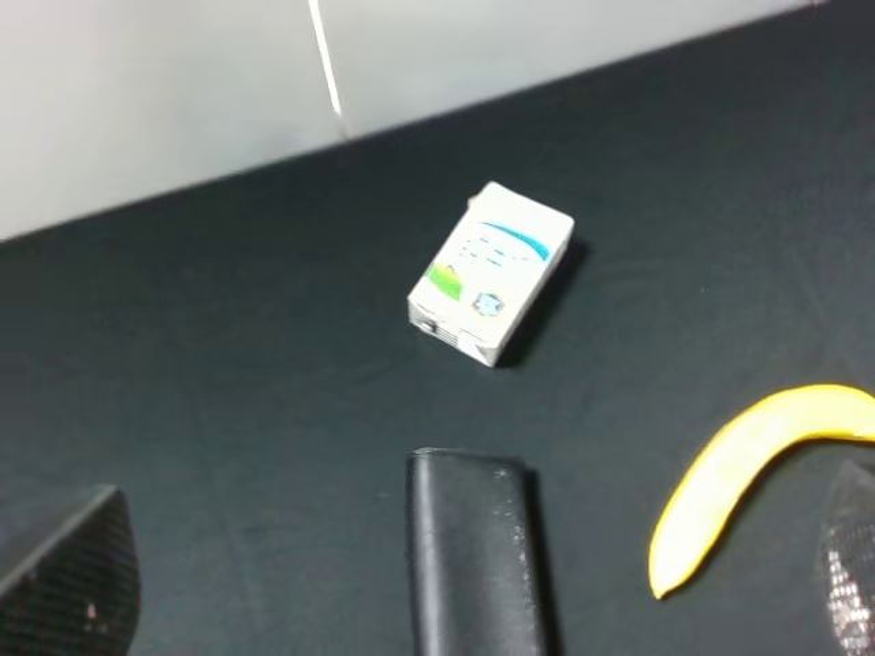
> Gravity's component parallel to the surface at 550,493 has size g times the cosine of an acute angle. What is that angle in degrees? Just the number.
90
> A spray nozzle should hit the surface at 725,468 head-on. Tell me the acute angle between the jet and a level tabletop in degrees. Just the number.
88
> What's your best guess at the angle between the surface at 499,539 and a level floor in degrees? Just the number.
6
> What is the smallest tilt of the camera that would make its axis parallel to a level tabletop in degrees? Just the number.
65
